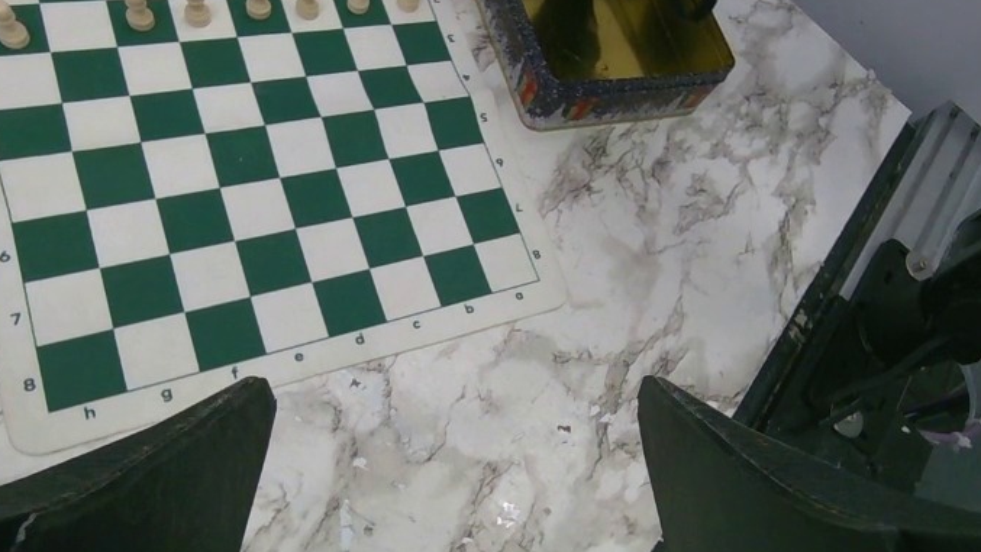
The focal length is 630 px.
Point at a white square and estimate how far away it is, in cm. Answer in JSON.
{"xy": [70, 315], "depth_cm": 34.0}
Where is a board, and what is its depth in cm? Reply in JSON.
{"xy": [249, 213], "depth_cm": 38.9}
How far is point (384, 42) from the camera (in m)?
0.461
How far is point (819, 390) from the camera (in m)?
0.471
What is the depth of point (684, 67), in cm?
53.2
